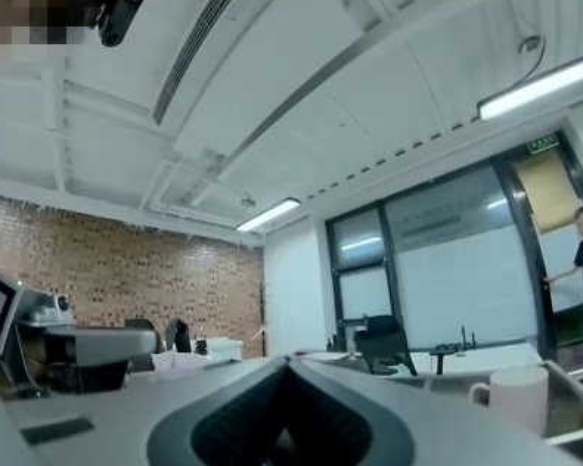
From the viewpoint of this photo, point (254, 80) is 1.33 m away.
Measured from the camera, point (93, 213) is 2.78 m away.
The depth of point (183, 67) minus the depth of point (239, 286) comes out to -3.04 m.
